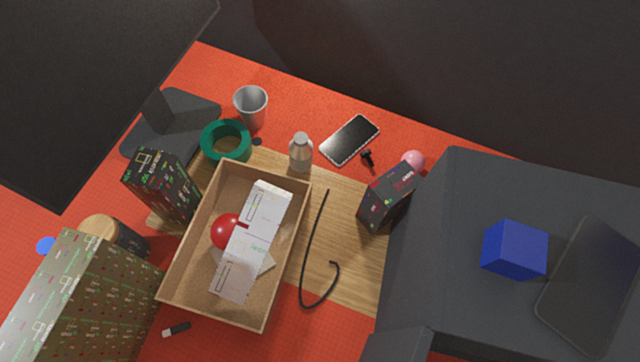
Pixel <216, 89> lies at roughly 90.5 cm from the camera.
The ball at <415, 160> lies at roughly 78.2 cm from the camera.
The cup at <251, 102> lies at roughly 85.5 cm from the camera.
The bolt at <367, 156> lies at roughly 82.1 cm from the camera.
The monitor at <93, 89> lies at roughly 57.6 cm from the camera.
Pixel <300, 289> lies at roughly 69.5 cm from the camera.
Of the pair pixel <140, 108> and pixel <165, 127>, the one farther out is pixel <165, 127>.
